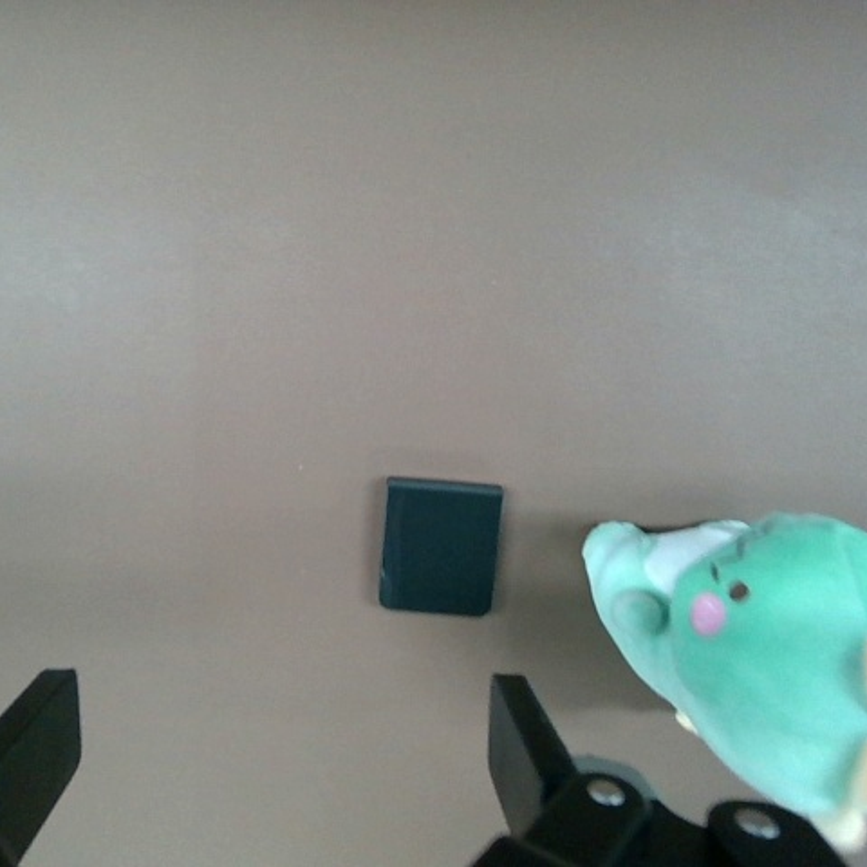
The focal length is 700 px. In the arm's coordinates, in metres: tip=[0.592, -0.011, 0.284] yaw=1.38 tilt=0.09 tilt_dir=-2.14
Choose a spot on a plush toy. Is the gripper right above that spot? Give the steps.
Plush toy: at (768, 627)
Where the gripper would land: (351, 491)
Offset right in the image ≈ 0.174 m
Offset up in the image ≈ -0.029 m
Image right, in the arm's axes = (cos(yaw), sin(yaw)) = (cos(1.38), sin(1.38)) = (0.190, 0.982)
Image up, in the arm's axes = (-sin(yaw), cos(yaw)) = (-0.982, 0.190)
Move = offset right × image right + offset up × image up = 0.174 × (0.190, 0.982) + (-0.029) × (-0.982, 0.190) = (0.062, 0.165) m
New position = tip + move = (0.592, -0.011) + (0.062, 0.165) = (0.654, 0.154) m
Length of the move = √(0.062² + 0.165²) = 0.176 m
Lined up (within 0.02 m)? 0.176 ≥ 0.02, so no
